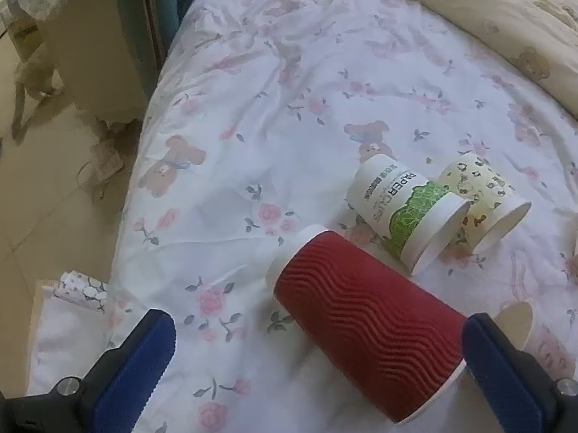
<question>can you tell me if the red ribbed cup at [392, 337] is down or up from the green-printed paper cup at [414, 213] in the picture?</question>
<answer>down</answer>
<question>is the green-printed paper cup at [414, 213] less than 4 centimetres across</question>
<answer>nope</answer>
